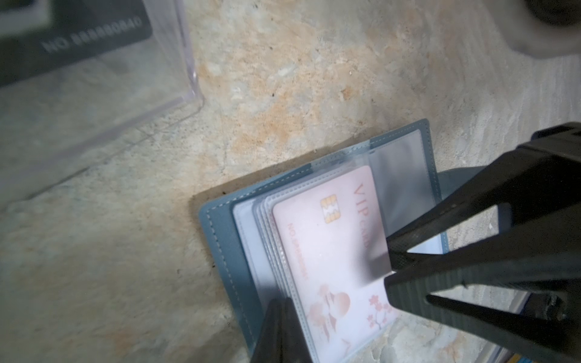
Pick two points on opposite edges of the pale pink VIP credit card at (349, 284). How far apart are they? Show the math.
Real span ≈ 8.5 cm
Edges: (319, 185), (367, 340)
Span in the image = √((367 − 319)² + (340 − 185)²) = 162 px
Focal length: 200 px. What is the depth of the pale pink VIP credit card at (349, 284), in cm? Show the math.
Depth = focal length × real span ÷ span in the image = 200 × 8.5 ÷ 162 = 10.5 cm
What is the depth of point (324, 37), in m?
0.114
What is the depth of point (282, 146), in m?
0.104
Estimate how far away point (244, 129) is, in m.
0.095
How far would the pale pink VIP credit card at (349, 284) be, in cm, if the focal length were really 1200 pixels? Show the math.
Depth = focal length × real span ÷ span in the image = 1200 × 8.5 ÷ 162 = 63.0 cm
